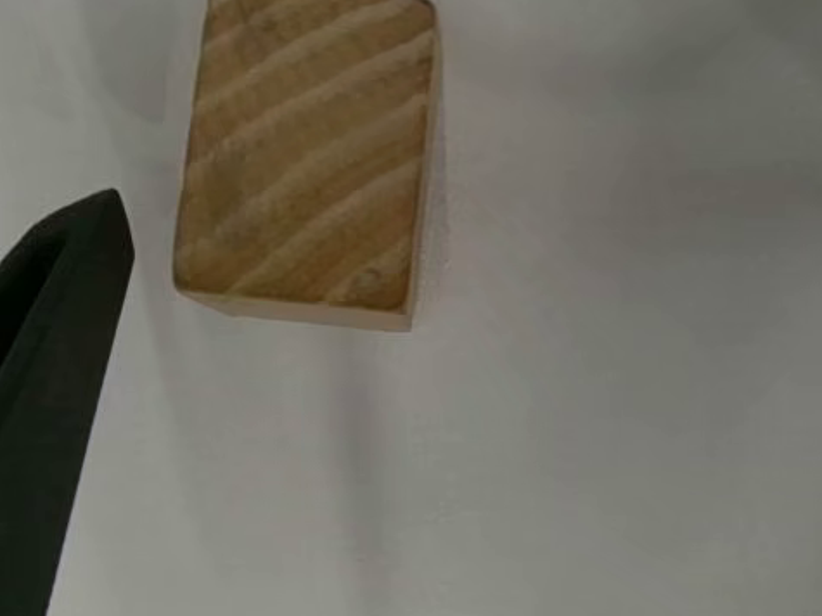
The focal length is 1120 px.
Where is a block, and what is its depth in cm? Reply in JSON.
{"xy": [307, 147], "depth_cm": 12.0}
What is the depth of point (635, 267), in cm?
14.4
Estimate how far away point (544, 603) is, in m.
0.19
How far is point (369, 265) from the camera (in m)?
0.12
